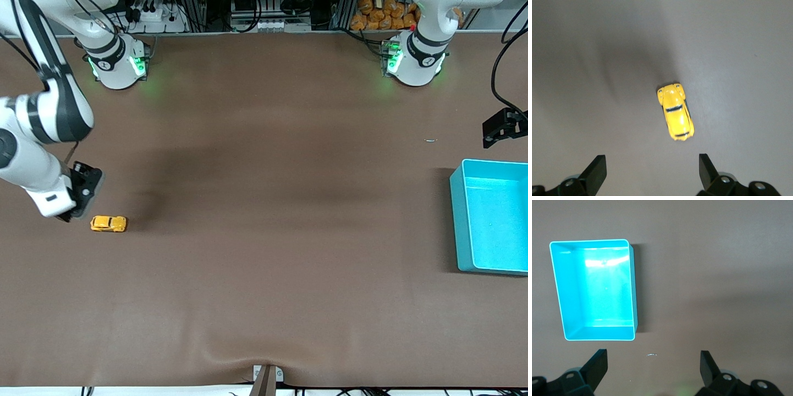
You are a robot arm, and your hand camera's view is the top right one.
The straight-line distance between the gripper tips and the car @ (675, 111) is 4 inches.
